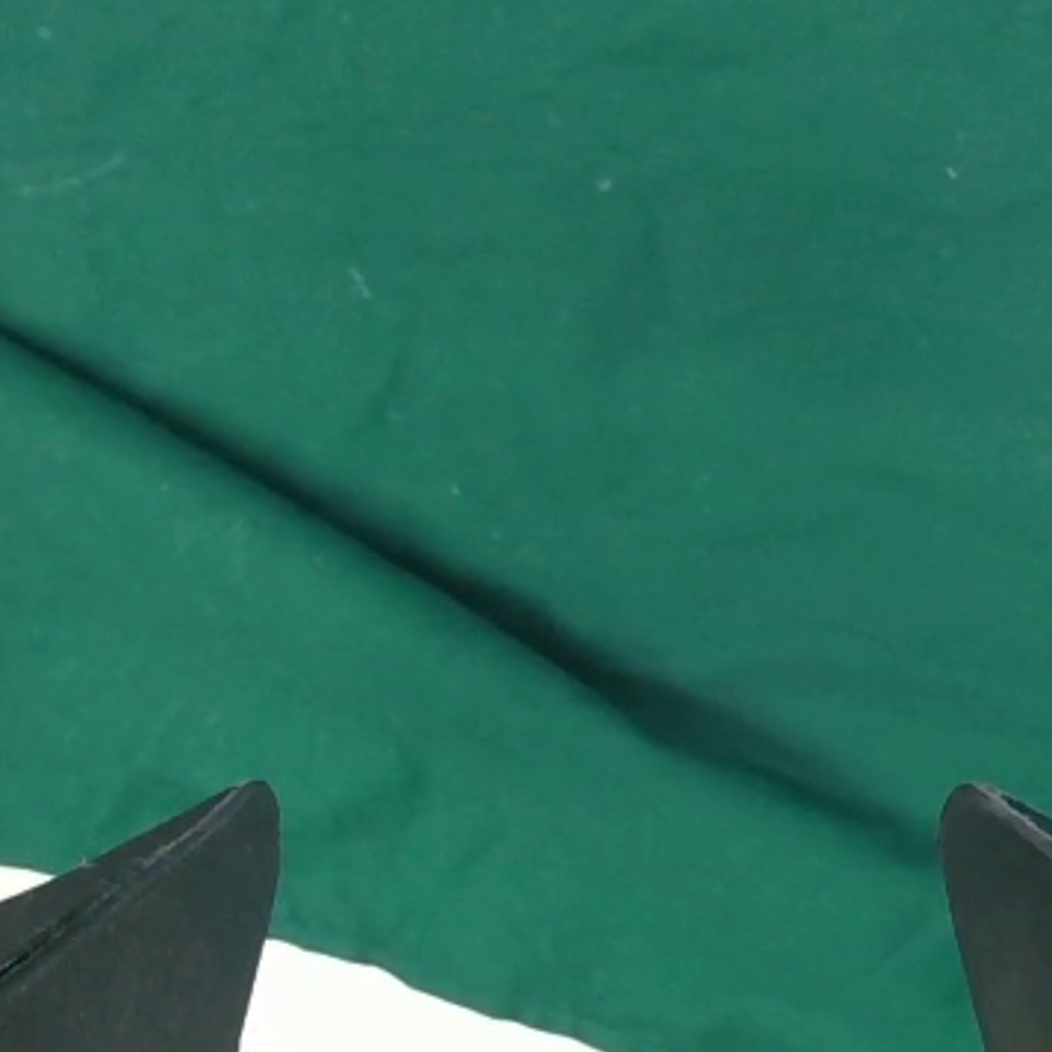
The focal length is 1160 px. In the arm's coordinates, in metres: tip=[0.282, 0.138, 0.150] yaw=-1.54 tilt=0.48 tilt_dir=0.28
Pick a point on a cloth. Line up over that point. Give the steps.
Cloth: pixel (584, 414)
Where the gripper would land: (690, 513)
Error right in the image ≈ -0.025 m
Error up in the image ≈ 0.023 m
Image right, in the arm's axes = (cos(yaw), sin(yaw)) = (cos(-1.54), sin(-1.54)) = (0.031, -1.000)
Image up, in the arm's axes = (-sin(yaw), cos(yaw)) = (1.000, 0.031)
Move = error right × image right + error up × image up = -0.025 × (0.031, -1.000) + 0.023 × (1.000, 0.031) = (0.022, 0.026) m
Target = tip + move = (0.282, 0.138) + (0.022, 0.026) = (0.304, 0.164) m
Length of the move = √(0.022² + 0.026²) = 0.034 m
Lined up before moving (within 0.02 m)? 0.034 ≥ 0.02, so no
